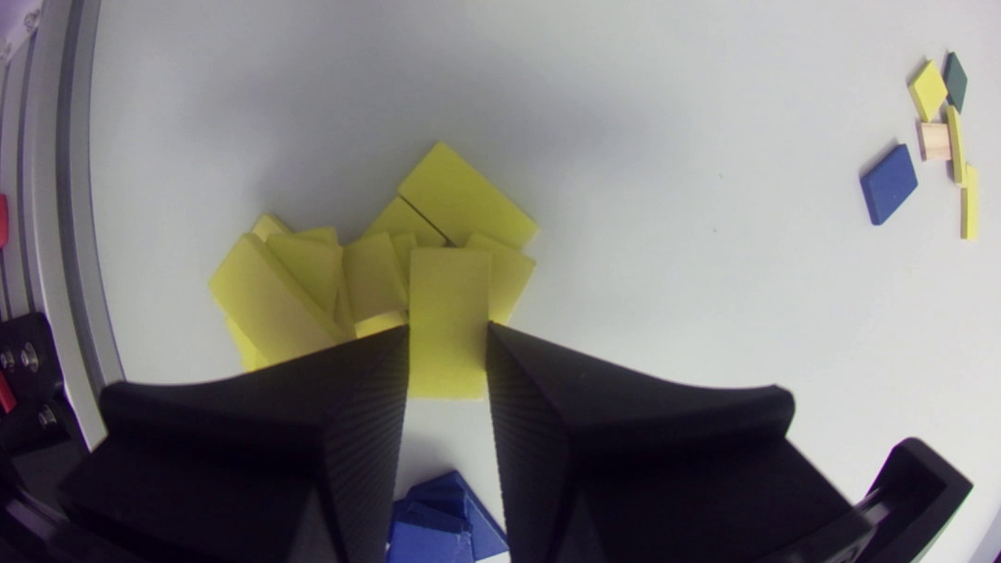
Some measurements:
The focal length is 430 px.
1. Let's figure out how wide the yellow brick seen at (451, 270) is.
2.3 cm
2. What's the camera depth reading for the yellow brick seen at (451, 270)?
12.6 cm
